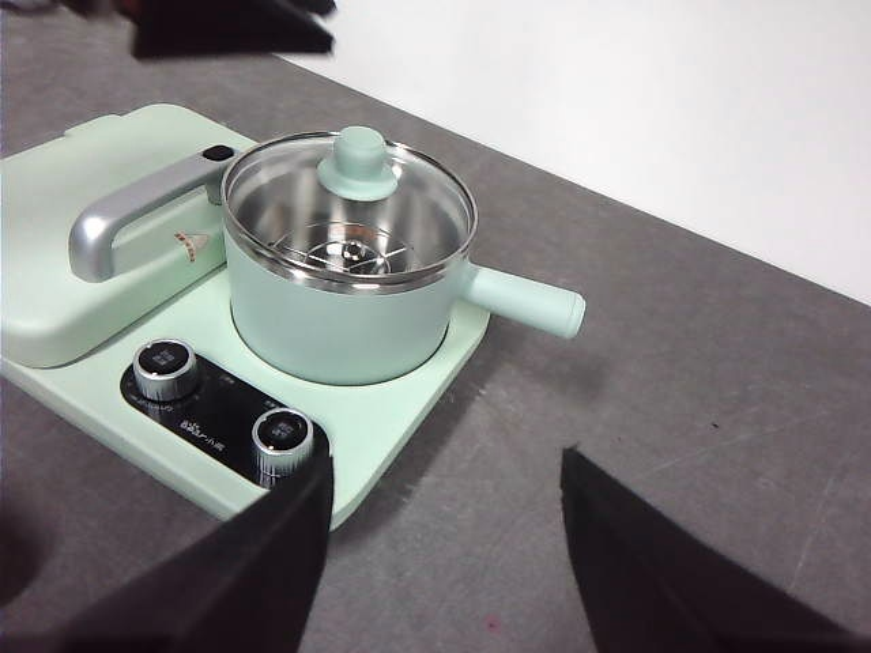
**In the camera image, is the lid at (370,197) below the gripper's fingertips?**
No.

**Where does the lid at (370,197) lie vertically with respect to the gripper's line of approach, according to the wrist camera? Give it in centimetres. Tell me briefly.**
1.1 cm up in the tool frame.

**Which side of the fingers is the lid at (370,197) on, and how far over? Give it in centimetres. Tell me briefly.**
4.5 cm left to line up with the lid at (370,197).

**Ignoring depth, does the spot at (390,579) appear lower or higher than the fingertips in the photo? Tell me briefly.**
The spot at (390,579) is lower in the photo.

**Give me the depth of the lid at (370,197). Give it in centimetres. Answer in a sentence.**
I'd estimate 36.1 cm.

